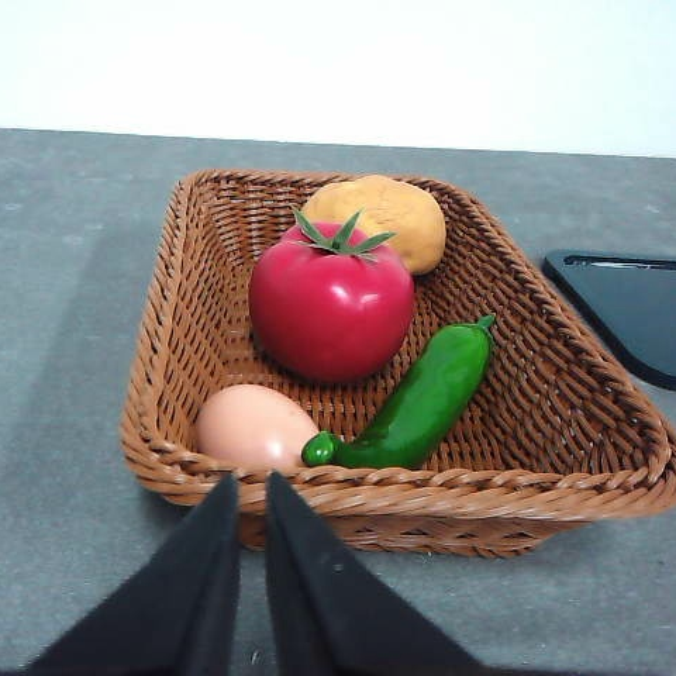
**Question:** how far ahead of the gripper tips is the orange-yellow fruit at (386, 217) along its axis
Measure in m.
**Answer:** Something like 0.275 m.

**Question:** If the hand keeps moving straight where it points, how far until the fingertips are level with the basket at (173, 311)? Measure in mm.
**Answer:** 166 mm along the approach axis.

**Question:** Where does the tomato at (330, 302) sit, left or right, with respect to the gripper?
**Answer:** The tomato at (330, 302)? right.

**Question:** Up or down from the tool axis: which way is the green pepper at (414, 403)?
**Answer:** Move the gripper down.

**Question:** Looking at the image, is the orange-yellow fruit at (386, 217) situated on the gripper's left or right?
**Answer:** Hmm, right.

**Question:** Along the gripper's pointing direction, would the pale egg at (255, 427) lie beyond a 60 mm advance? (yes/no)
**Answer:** Yes.

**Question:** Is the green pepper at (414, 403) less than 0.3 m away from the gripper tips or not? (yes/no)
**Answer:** Yes.

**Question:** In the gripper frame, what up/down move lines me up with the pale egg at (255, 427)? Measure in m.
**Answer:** You'd move 0.045 m down.

